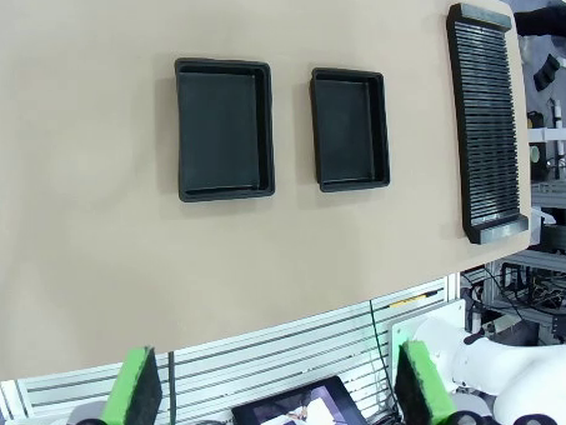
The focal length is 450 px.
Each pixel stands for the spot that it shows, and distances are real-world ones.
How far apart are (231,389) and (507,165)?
742 millimetres

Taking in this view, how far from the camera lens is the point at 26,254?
51.6cm

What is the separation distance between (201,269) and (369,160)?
0.331 metres

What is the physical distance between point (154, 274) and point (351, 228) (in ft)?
1.079

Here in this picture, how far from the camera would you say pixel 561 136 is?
5.450 ft

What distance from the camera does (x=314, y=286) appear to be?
718 millimetres

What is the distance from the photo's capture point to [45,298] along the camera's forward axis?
0.530 m

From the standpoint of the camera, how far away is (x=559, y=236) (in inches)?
76.24

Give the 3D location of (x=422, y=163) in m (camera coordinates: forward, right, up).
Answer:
(0.806, 0.259, 0.091)

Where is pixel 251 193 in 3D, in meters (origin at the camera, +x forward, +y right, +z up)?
(0.623, -0.043, 0.027)

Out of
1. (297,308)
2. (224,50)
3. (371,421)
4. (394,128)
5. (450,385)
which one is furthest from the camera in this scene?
(371,421)

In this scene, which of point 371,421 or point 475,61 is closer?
point 475,61

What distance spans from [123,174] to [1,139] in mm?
170

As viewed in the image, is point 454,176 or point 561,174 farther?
point 561,174

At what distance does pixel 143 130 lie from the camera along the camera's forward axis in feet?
1.889

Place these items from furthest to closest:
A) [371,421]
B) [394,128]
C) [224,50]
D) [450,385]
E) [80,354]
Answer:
[371,421] > [450,385] > [394,128] > [224,50] > [80,354]

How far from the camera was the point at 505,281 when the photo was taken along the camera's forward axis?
2.090m

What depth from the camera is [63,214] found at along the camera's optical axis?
53.5 cm

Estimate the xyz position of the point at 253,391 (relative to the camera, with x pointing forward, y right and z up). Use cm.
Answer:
(83.8, -5.8, -35.2)

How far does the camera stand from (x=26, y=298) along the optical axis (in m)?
0.518

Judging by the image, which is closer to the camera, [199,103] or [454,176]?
[199,103]

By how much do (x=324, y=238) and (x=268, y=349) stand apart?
27.4 cm

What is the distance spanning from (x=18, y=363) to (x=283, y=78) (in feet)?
1.842
